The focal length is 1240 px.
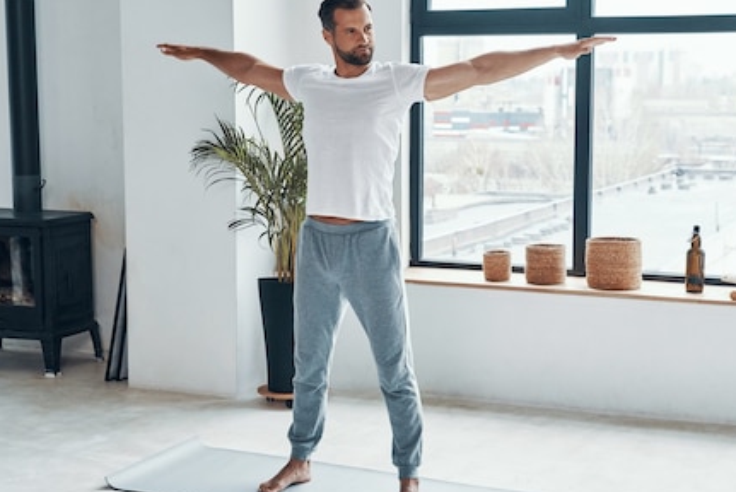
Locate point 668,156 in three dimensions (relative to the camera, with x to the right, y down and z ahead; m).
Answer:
(1.30, -0.39, 5.35)

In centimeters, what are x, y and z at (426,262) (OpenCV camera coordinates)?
(27, 8, 584)

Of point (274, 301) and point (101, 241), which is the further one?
point (101, 241)

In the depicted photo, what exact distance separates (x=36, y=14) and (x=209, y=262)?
5.88ft

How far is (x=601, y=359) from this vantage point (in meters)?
5.23

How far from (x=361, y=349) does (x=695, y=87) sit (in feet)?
6.17

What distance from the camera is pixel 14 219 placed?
594 cm

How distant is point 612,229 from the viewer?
17.9ft

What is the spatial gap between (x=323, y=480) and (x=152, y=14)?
2342 millimetres

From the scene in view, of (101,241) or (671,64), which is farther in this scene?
(101,241)

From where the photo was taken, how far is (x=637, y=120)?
5.39m

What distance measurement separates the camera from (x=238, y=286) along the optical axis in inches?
215

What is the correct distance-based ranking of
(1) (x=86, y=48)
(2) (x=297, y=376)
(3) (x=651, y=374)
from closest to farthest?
1. (2) (x=297, y=376)
2. (3) (x=651, y=374)
3. (1) (x=86, y=48)

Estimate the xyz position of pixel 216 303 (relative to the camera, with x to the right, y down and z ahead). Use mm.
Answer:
(-673, 253, 5514)

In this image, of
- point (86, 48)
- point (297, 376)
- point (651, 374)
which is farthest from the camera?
point (86, 48)

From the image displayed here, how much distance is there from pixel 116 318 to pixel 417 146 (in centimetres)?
164

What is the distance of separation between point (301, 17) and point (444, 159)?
0.93m

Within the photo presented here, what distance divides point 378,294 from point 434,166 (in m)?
1.99

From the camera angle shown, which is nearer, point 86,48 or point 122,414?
point 122,414

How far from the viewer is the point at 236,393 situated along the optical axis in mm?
5502

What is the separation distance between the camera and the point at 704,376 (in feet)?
16.6

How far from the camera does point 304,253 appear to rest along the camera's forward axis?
3968mm

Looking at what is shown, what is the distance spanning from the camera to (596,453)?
4631 mm
